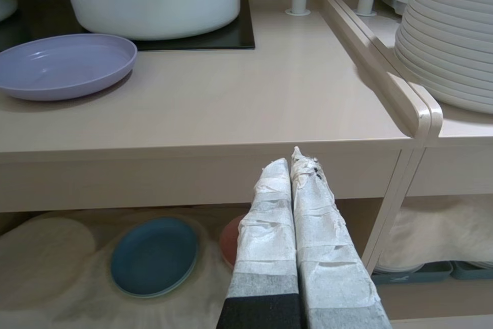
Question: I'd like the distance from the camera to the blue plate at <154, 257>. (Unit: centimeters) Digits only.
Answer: 71.6

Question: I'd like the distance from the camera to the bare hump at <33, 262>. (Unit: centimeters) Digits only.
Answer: 71.4

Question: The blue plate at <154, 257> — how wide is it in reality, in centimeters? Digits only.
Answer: 19.3

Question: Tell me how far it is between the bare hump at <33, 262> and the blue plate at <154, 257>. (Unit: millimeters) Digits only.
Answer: 269

